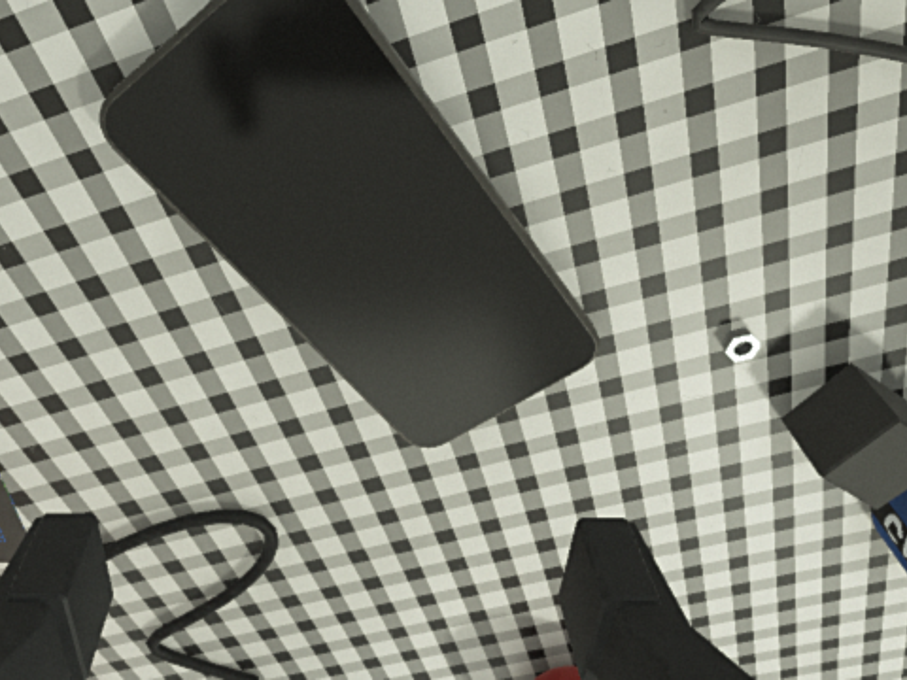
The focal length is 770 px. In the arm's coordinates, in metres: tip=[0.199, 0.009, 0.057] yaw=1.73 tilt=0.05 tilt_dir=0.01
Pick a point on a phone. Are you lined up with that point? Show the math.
Phone: at (350, 210)
Spot straight below the gripper: (346, 245)
Error right in the image ≈ 0.001 m
Error up in the image ≈ 0.012 m
Image right, in the arm's axes = (cos(yaw), sin(yaw)) = (cos(1.73), sin(1.73)) = (-0.159, 0.987)
Image up, in the arm's axes = (-sin(yaw), cos(yaw)) = (-0.987, -0.159)
Move = error right × image right + error up × image up = 0.001 × (-0.159, 0.987) + 0.012 × (-0.987, -0.159) = (-0.012, -0.001) m
New position = tip + move = (0.199, 0.009) + (-0.012, -0.001) = (0.187, 0.008) m
Length of the move = √((-0.012)² + (-0.001)²) = 0.012 m
Lined up (within 0.02 m)? 0.012 < 0.02, so yes
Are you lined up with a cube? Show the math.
Cube: at (866, 437)
Spot straight below the gripper: (346, 245)
Error right in the image ≈ 0.169 m
Error up in the image ≈ -0.055 m
Image right, in the arm's axes = (cos(yaw), sin(yaw)) = (cos(1.73), sin(1.73)) = (-0.159, 0.987)
Image up, in the arm's axes = (-sin(yaw), cos(yaw)) = (-0.987, -0.159)
Move = error right × image right + error up × image up = 0.169 × (-0.159, 0.987) + (-0.055) × (-0.987, -0.159) = (0.027, 0.176) m
New position = tip + move = (0.199, 0.009) + (0.027, 0.176) = (0.226, 0.185) m
Length of the move = √(0.027² + 0.176²) = 0.178 m
Lined up (within 0.02 m)? 0.178 ≥ 0.02, so no
